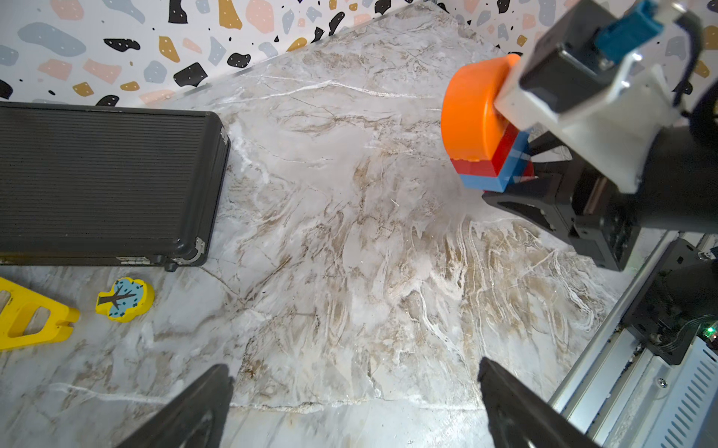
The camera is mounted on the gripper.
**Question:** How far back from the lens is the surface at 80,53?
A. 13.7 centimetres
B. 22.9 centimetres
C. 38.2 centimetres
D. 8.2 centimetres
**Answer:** C

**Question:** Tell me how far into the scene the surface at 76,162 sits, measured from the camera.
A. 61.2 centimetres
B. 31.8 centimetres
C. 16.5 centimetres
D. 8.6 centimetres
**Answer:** B

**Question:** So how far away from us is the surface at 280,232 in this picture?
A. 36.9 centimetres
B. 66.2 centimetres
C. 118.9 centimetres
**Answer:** A

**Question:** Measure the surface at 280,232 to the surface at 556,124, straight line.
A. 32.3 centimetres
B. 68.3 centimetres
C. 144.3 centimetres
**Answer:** A

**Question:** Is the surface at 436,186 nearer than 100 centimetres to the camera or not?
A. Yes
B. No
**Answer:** A

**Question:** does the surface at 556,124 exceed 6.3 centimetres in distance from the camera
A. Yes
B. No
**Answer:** A

